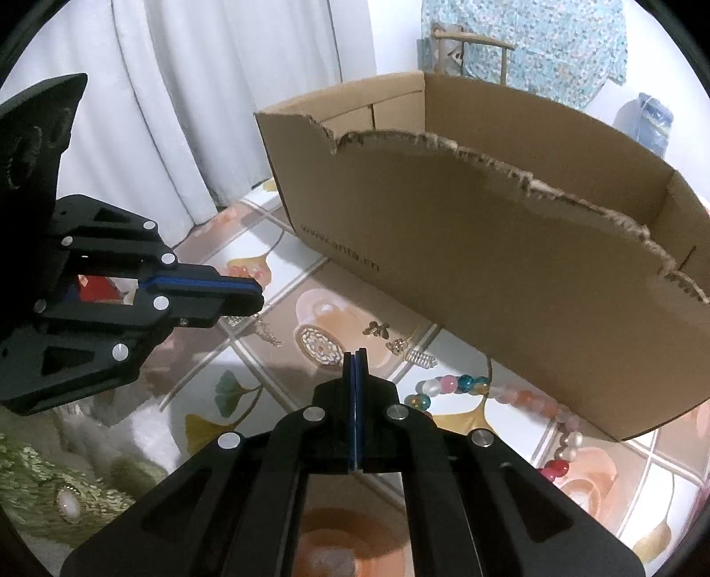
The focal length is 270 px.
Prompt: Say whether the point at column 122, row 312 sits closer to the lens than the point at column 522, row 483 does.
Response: no

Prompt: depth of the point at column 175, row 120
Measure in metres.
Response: 0.774 m

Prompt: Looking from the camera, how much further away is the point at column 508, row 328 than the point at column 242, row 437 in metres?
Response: 0.049 m

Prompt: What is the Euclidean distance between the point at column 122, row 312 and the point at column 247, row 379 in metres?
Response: 0.092 m

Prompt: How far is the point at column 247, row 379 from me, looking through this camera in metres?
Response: 0.154 m

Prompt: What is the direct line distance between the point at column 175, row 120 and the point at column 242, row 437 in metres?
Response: 1.236 m

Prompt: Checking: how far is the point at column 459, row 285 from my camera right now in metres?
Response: 0.124 m

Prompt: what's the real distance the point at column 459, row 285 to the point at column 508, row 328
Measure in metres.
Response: 0.033 m

